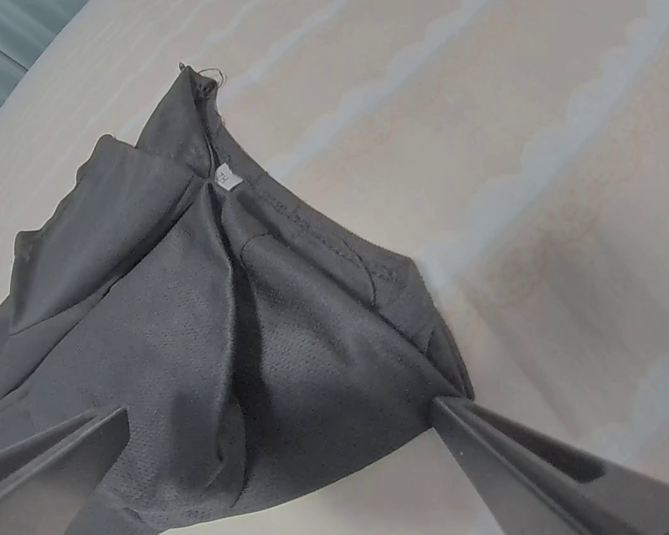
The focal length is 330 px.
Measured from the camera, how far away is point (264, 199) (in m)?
0.14

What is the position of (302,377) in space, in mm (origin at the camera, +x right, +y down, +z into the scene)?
(-9, 35, 102)

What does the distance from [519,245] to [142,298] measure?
0.15 m

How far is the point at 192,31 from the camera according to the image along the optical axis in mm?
227

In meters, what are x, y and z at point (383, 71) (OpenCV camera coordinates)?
(0.026, -0.090, 0.141)

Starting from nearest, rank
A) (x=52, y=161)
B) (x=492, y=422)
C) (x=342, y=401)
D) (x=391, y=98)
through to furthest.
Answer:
(x=492, y=422) < (x=342, y=401) < (x=391, y=98) < (x=52, y=161)

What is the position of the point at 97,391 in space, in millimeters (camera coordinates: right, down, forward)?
(-103, 58, 119)

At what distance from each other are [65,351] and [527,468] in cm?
19.6

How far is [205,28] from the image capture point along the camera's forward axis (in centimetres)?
22.0

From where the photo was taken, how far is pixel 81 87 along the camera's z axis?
309 millimetres

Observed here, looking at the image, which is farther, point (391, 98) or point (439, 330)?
point (391, 98)

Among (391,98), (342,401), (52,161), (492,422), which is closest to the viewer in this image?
(492,422)

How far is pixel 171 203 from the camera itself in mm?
139

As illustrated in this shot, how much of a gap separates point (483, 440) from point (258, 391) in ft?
0.22

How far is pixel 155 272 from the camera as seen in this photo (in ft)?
0.43

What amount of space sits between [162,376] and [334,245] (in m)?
0.08

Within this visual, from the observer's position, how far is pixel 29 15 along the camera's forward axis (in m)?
0.76

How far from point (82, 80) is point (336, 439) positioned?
50.1 cm

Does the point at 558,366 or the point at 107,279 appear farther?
the point at 107,279

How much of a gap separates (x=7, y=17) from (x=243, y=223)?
1.70 meters

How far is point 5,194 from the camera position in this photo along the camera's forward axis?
317 mm

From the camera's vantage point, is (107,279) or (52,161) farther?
(52,161)

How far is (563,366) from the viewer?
87mm
